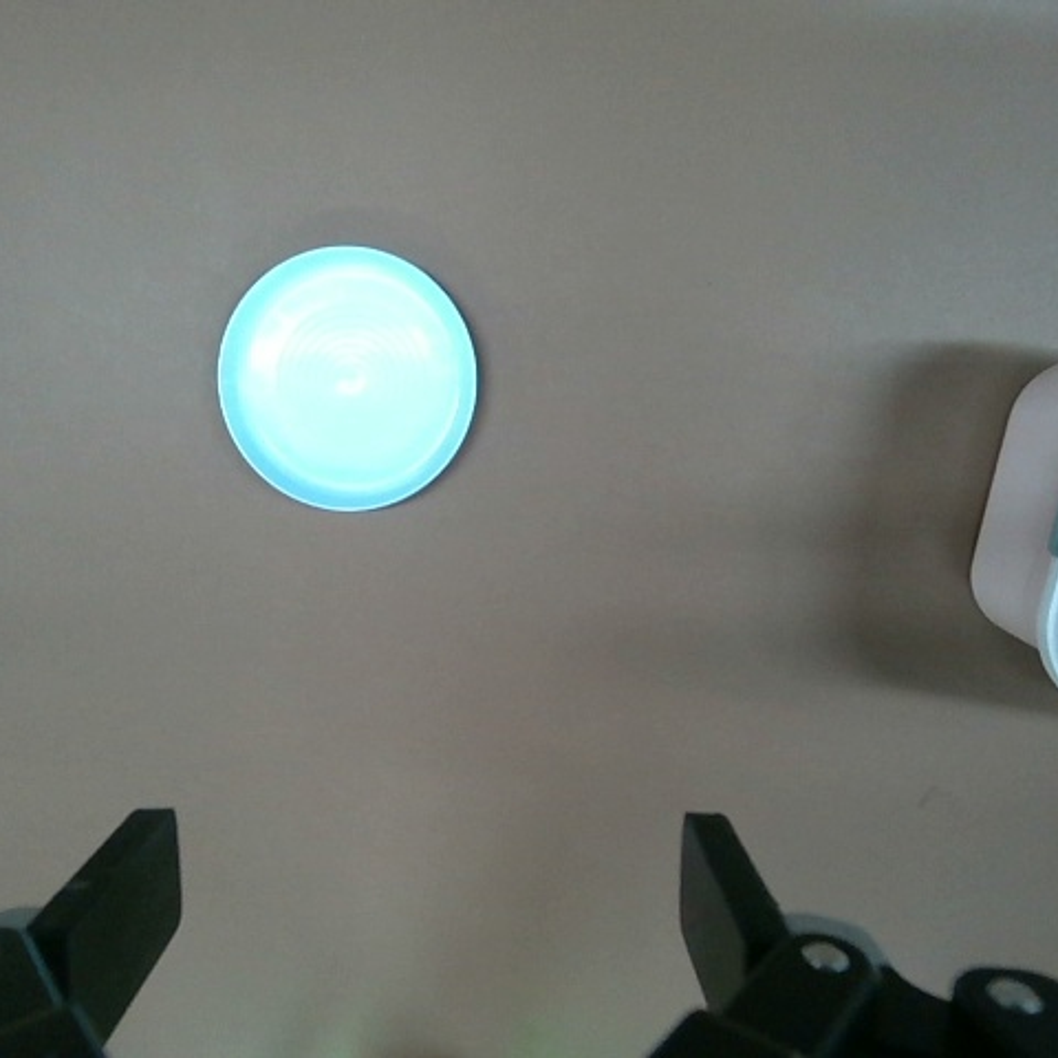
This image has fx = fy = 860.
Measured across, the light blue plate at (347, 373) comes to 7.2 inches.
